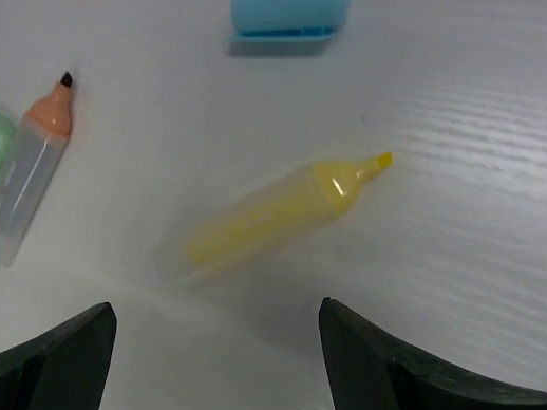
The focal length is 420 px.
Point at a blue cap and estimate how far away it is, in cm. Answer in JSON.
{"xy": [290, 16], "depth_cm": 14.6}
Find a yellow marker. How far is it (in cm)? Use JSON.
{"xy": [271, 217], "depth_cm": 16.6}
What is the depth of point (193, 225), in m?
0.18
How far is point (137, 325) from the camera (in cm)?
19.8
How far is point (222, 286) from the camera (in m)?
0.18
